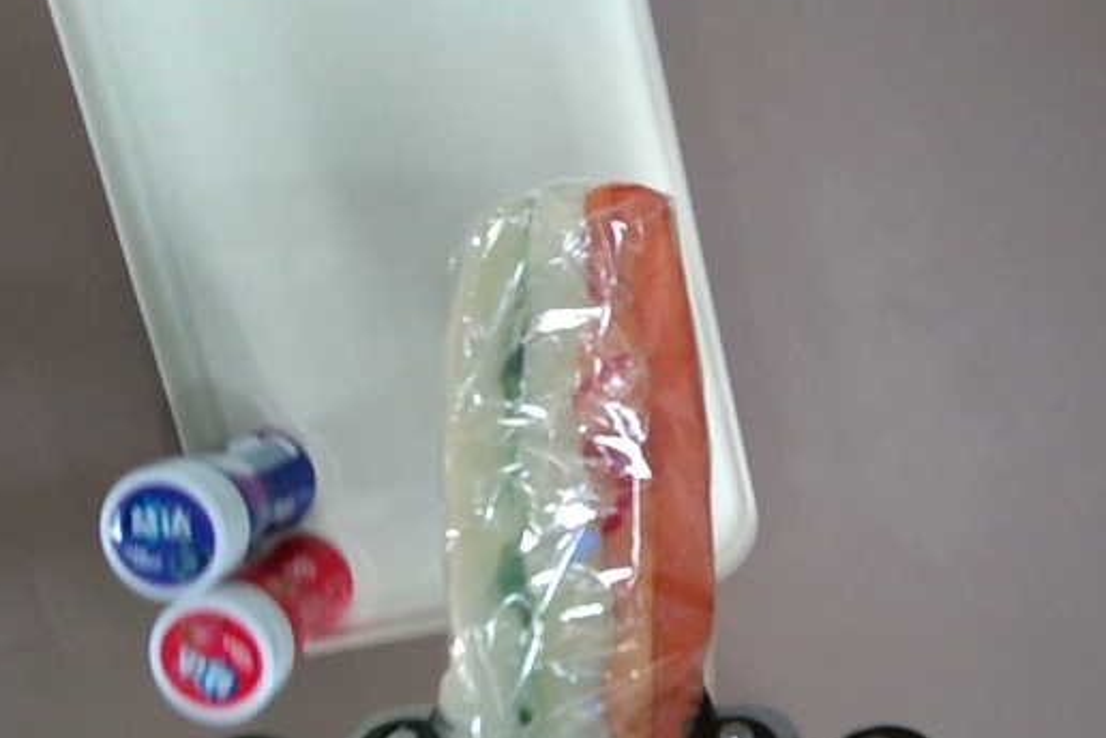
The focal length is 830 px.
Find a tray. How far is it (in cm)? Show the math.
Location: (335, 144)
Opposite edges: (131, 278), (680, 159)
Size in the image = √((680 − 131)² + (278 − 159)²) = 562 px
Physical size ≈ 27.1 cm
Distance from the camera = focal length × physical size / size in the image = 830 × 27.1 / 562 = 40.0 cm
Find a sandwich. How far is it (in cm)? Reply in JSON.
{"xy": [571, 550], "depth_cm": 11.5}
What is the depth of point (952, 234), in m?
0.369
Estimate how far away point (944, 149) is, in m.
0.364
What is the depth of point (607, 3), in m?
0.364
